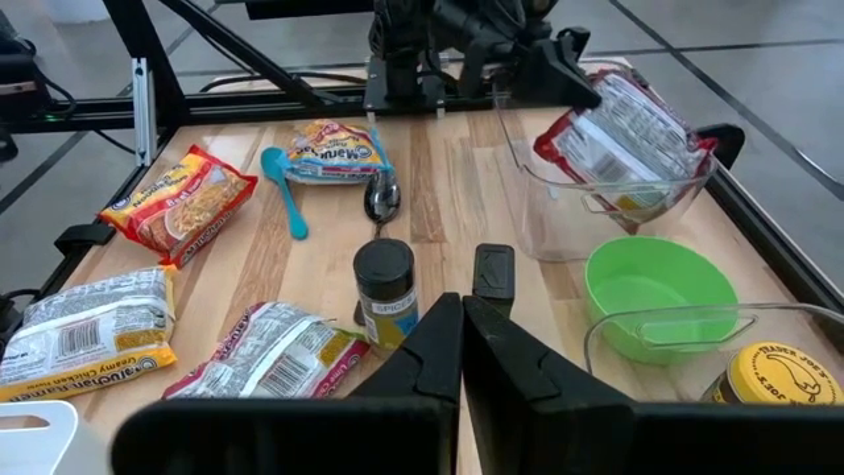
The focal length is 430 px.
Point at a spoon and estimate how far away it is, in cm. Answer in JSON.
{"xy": [273, 157], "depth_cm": 55.9}
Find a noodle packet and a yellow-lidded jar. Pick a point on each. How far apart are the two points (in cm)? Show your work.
Noodle packet: at (172, 217), depth ≈ 45.1 cm
Yellow-lidded jar: at (772, 375), depth ≈ 22.7 cm
Gap across the image ≈ 46.2 cm
Depth gap = 45.1 - 22.7 = 22.4 cm
Straight-line distance = √(gap across the image² + depth gap²) = √(46.2² + 22.4²) = 51.3 cm
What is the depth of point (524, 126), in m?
0.636
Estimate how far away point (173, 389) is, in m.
0.320
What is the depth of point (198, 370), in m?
0.333
